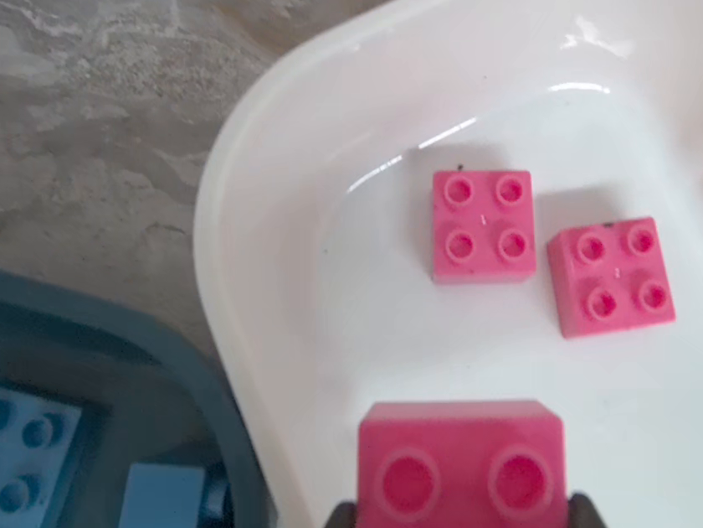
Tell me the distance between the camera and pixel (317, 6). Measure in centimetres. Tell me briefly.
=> 21.2 cm, roughly.
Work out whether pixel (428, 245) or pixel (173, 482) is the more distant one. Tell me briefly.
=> pixel (428, 245)
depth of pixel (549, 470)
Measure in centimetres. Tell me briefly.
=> 8.2 cm, roughly.
